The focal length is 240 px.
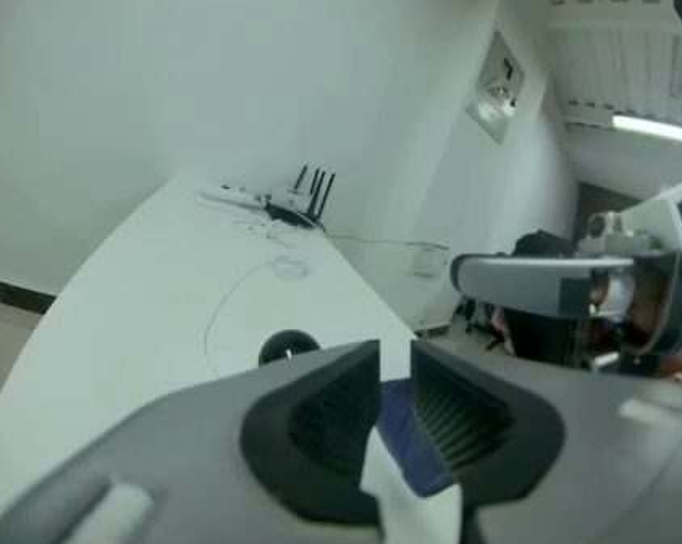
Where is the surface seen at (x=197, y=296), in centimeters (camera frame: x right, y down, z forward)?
(-23.7, 4.6, 39.2)

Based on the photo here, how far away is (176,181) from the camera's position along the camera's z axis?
33.41 inches

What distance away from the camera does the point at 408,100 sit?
1042 mm

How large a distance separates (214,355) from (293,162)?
36.97 inches

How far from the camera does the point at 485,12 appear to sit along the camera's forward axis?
2.367 feet

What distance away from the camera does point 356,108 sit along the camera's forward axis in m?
0.986

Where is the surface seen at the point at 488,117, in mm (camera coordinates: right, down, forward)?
(847, -888, 1051)

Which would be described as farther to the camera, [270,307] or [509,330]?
[270,307]

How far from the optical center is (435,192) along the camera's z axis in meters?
1.174

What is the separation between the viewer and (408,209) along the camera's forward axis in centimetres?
123.3

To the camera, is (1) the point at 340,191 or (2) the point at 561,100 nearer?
(1) the point at 340,191

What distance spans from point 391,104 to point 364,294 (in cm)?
101.9

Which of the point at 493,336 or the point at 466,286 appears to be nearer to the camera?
the point at 466,286

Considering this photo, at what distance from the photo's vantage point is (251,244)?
2.070 feet

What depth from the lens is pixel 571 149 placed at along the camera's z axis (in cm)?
209.9

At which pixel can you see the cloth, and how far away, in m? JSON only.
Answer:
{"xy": [391, 412], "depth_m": 0.291}

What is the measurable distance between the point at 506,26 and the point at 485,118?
0.634 metres

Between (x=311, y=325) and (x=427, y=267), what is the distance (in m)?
1.167
